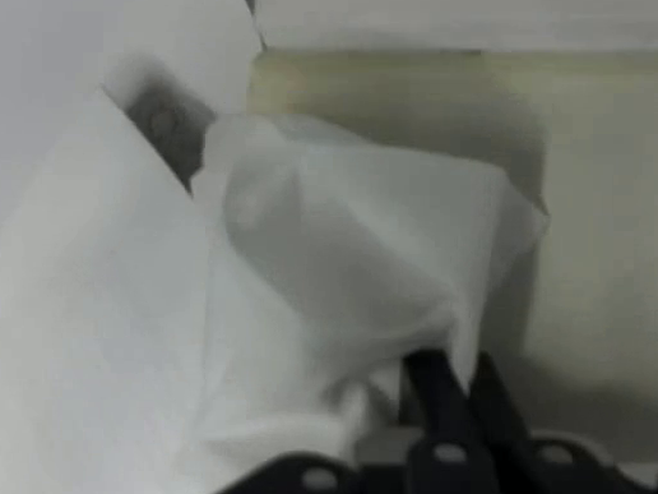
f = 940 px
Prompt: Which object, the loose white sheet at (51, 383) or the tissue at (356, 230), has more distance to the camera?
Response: It would be the loose white sheet.

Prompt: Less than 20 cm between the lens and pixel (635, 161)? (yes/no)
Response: Yes

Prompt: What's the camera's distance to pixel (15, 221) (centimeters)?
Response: The camera is 23.1 cm from pixel (15, 221).

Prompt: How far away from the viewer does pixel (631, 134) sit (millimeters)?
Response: Roughly 173 mm from the viewpoint.

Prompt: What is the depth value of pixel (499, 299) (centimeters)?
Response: Somewhere near 17.9 cm.

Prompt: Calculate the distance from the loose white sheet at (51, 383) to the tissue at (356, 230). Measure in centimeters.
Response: Around 9.1 cm.

